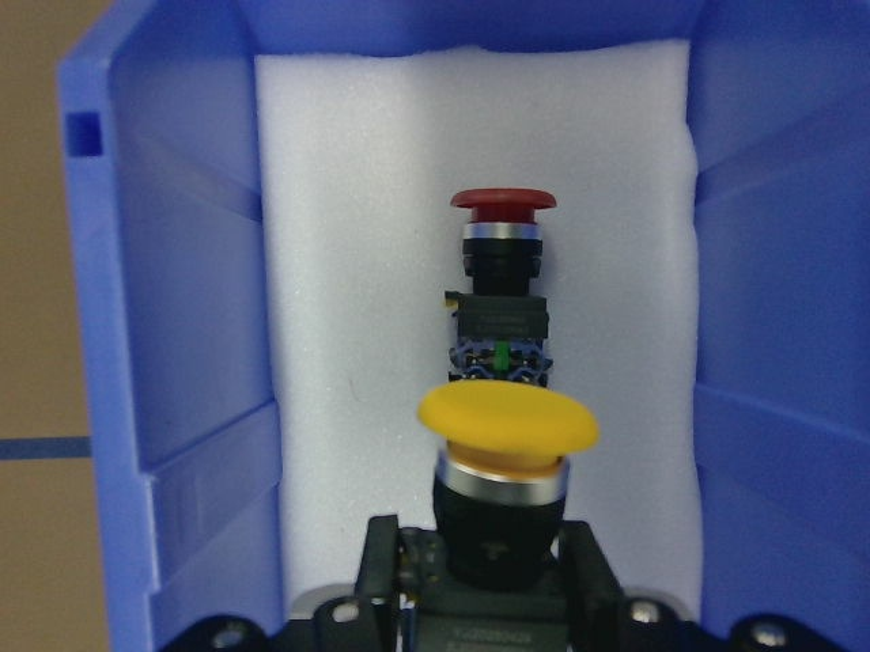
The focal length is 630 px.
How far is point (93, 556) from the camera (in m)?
0.29
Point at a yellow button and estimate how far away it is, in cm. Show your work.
Pixel: (506, 417)
Opposite edges: (420, 403), (597, 432)
Size in the image = √((597 − 420)² + (432 − 403)²) = 179 px
Real size ≈ 3.9 cm
Depth = focal length × real size / size in the image = 630 × 3.9 / 179 = 13.7 cm
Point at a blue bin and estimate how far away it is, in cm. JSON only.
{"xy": [158, 102], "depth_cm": 17.2}
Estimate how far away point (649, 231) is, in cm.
25.1
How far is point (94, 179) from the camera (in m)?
0.15
